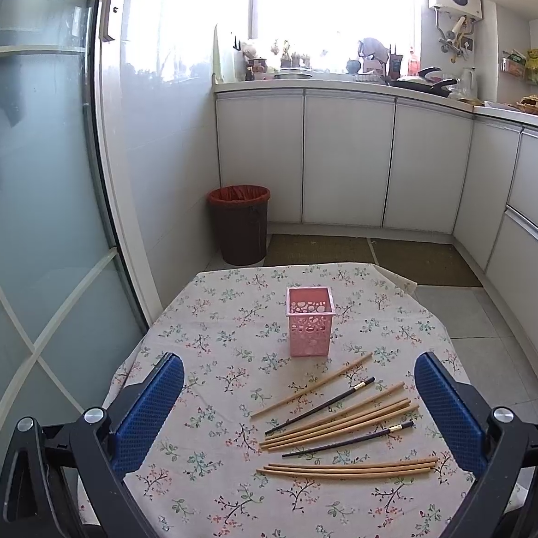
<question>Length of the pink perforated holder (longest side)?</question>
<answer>Probably 12.4 centimetres.</answer>
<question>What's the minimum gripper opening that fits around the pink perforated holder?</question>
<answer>Close to 7.0 centimetres.</answer>
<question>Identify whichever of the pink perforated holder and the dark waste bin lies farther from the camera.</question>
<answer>The dark waste bin.</answer>
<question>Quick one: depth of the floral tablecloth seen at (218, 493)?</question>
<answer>28.1 centimetres.</answer>
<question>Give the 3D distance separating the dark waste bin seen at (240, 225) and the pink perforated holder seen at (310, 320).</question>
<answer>Just about 77.1 centimetres.</answer>
